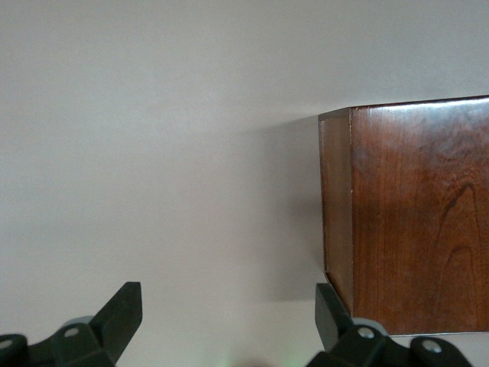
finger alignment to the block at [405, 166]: right by 8.8 inches, up by 2.7 inches
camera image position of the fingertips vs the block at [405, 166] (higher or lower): lower
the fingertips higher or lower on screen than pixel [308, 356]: higher
